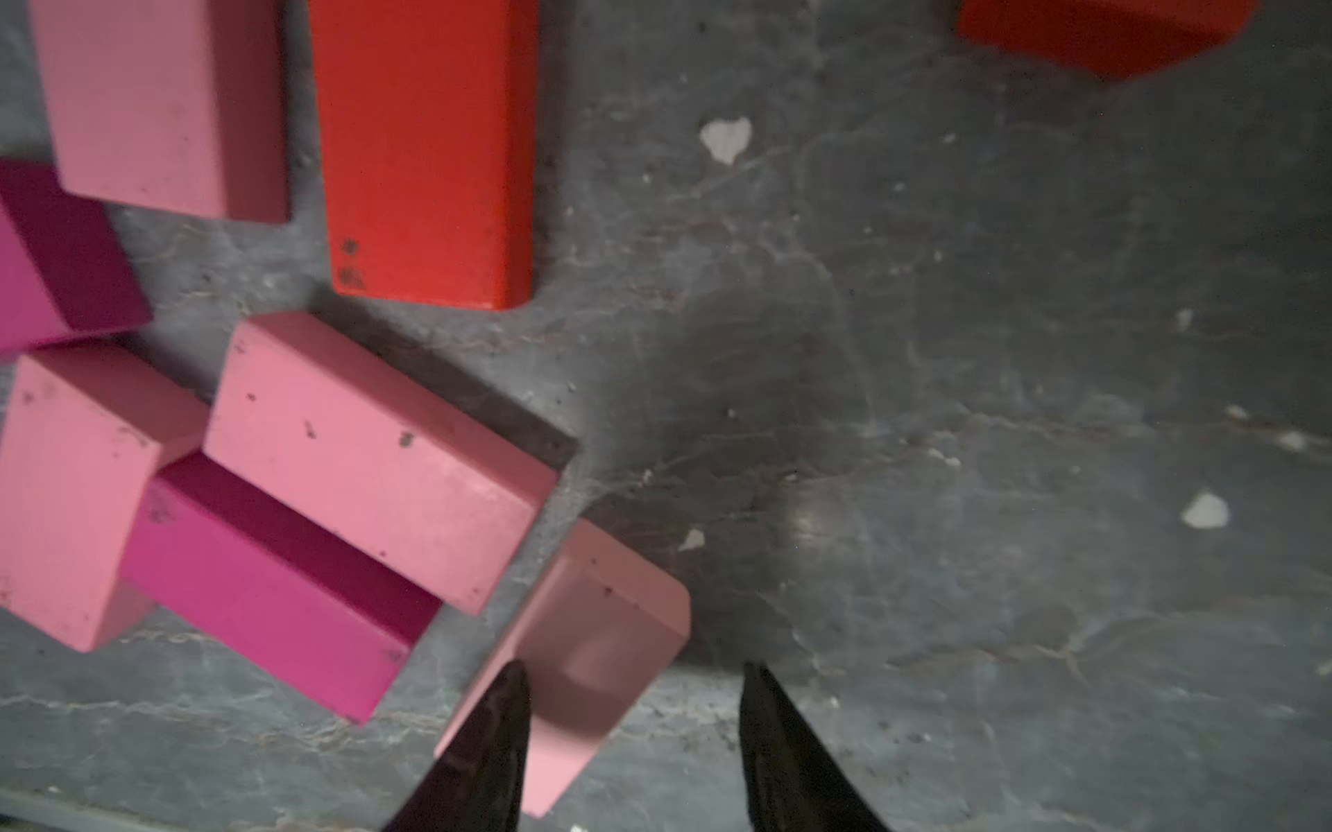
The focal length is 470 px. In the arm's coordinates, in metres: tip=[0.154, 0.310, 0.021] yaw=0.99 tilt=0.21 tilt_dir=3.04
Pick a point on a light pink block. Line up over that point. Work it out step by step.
Light pink block: pixel (605, 633)
Where the gripper would land: (645, 672)
Offset right in the picture ≈ -0.008 m
Offset up in the picture ≈ 0.009 m
Picture right, in the arm's axes = (cos(yaw), sin(yaw)) = (cos(0.99), sin(0.99)) = (0.549, 0.836)
Picture up, in the arm's axes = (-sin(yaw), cos(yaw)) = (-0.836, 0.549)
Move = offset right × picture right + offset up × picture up = -0.008 × (0.549, 0.836) + 0.009 × (-0.836, 0.549) = (-0.012, -0.002) m
Goal = tip + move = (0.154, 0.310) + (-0.012, -0.002) = (0.142, 0.308) m
Distance to move = √((-0.012)² + (-0.002)²) = 0.012 m
Lined up already (within 0.02 m)? 0.012 < 0.02, so yes
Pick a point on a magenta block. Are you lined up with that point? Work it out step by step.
Magenta block: pixel (275, 590)
Where the gripper would land: (645, 672)
Offset right in the picture ≈ -0.080 m
Offset up in the picture ≈ 0.014 m
Picture right, in the arm's axes = (cos(yaw), sin(yaw)) = (cos(0.99), sin(0.99)) = (0.549, 0.836)
Picture up, in the arm's axes = (-sin(yaw), cos(yaw)) = (-0.836, 0.549)
Move = offset right × picture right + offset up × picture up = -0.080 × (0.549, 0.836) + 0.014 × (-0.836, 0.549) = (-0.056, -0.059) m
Goal = tip + move = (0.154, 0.310) + (-0.056, -0.059) = (0.098, 0.251) m
Distance to move = √((-0.056)² + (-0.059)²) = 0.081 m
Lined up (within 0.02 m)? 0.081 ≥ 0.02, so no
